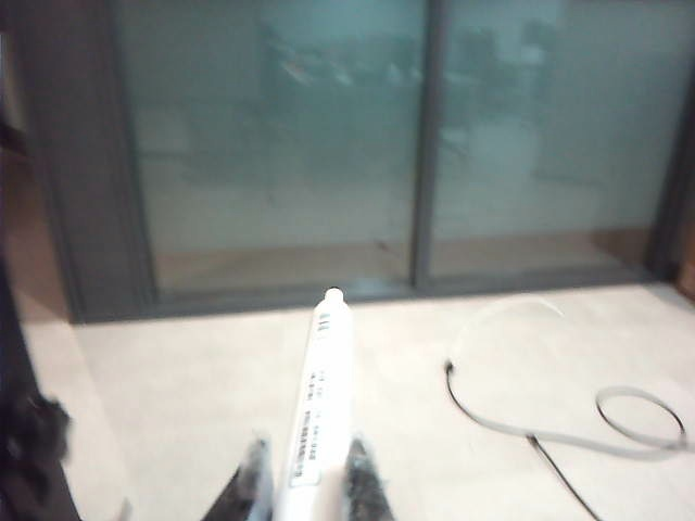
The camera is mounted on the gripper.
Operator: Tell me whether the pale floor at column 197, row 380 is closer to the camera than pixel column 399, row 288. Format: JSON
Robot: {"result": true}
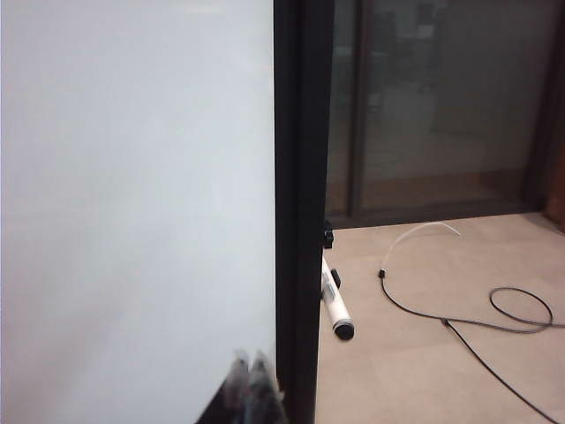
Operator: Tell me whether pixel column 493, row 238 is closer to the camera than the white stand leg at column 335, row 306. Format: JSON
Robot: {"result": false}
